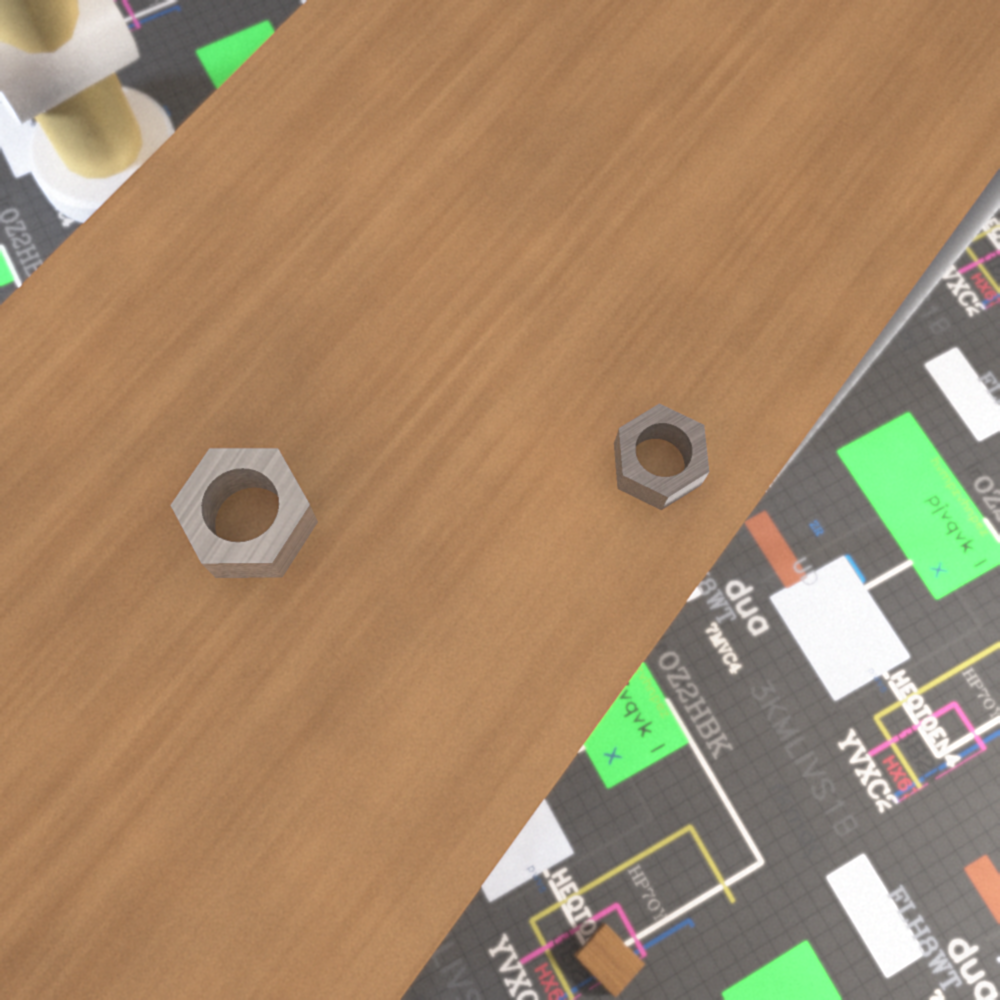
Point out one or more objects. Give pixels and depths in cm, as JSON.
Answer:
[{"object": "block", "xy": [609, 959], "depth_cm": 79.4}]

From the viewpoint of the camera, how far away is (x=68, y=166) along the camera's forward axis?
94.4 cm

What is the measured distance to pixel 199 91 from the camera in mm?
1021

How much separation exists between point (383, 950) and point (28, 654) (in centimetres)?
9.9

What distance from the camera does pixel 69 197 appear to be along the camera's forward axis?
3.101 ft

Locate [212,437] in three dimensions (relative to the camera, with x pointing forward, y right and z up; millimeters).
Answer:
(257, -66, 14)

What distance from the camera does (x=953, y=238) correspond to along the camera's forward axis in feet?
1.34

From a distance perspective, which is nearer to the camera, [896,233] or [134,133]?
[896,233]

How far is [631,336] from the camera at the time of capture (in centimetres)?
26.7

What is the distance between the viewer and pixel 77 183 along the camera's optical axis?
37.38 inches

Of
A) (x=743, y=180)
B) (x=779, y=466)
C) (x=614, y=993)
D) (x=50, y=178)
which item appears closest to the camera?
(x=779, y=466)

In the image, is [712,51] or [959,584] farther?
[959,584]

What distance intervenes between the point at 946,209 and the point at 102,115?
30.70 inches

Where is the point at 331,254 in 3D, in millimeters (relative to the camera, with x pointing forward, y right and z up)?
(272, -41, 60)

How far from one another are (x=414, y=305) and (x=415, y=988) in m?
0.67

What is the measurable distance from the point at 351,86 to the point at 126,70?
2.789 feet

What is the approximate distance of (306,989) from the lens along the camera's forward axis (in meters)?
0.22

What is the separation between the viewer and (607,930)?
2.623ft
